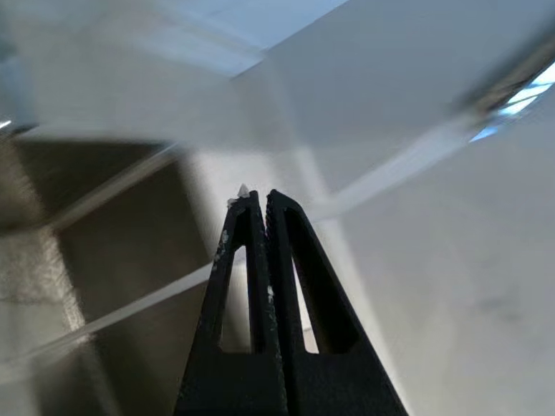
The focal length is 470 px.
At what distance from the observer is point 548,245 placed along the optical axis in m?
0.515

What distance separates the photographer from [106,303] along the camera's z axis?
47.3 centimetres

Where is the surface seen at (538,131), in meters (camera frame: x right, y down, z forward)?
(0.260, -0.076, 0.507)

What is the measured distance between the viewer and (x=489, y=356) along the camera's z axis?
0.544 m

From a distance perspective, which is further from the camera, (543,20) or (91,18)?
(543,20)

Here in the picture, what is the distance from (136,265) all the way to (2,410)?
7.23 inches

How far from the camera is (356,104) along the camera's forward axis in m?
0.559

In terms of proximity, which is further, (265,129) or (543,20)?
(265,129)

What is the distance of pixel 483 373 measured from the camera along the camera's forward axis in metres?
0.548

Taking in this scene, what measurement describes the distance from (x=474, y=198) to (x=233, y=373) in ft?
1.654

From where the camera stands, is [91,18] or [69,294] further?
[69,294]

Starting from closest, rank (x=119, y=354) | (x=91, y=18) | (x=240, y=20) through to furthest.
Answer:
1. (x=91, y=18)
2. (x=119, y=354)
3. (x=240, y=20)

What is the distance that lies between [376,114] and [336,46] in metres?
0.092

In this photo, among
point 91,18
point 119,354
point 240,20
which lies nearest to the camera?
point 91,18

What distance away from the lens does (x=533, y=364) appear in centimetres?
53.1

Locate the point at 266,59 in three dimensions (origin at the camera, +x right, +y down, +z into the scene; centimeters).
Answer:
(-1.8, -18.2, 58.7)

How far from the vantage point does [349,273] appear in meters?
0.585

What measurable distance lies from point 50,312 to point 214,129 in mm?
291

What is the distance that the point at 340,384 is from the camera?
0.257 ft

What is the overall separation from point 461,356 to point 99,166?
45.2cm

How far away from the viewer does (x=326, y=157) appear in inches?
22.69

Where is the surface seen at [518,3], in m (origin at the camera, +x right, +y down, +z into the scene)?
(0.234, -0.202, 0.501)

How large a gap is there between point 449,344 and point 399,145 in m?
0.235
